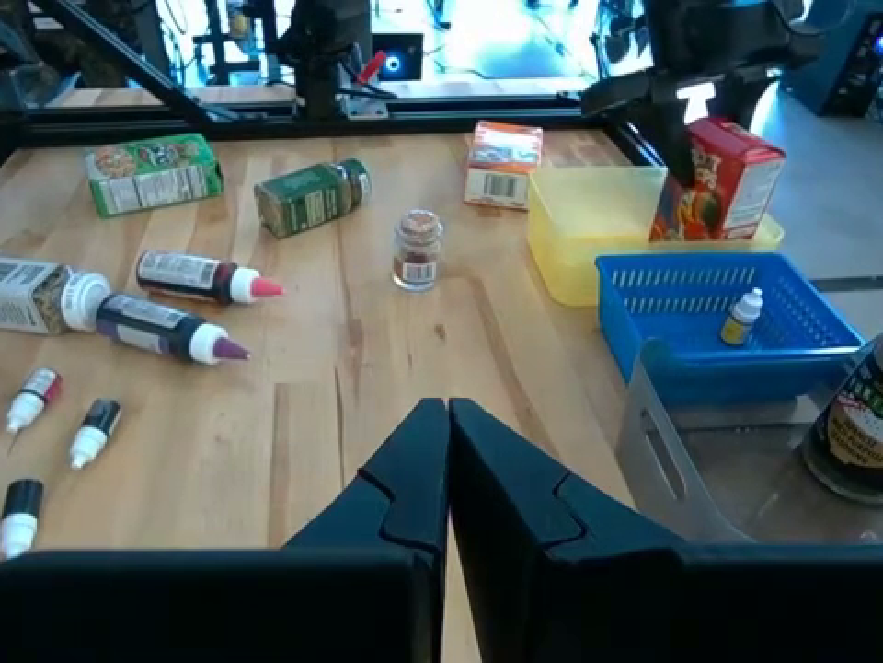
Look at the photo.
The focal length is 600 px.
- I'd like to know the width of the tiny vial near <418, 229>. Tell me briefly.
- Width-wise, the tiny vial near <418, 229> comes in at 3.9 cm.
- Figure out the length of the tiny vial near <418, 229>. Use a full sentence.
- In the real world, the longest dimension of the tiny vial near <418, 229> is about 6.6 cm.
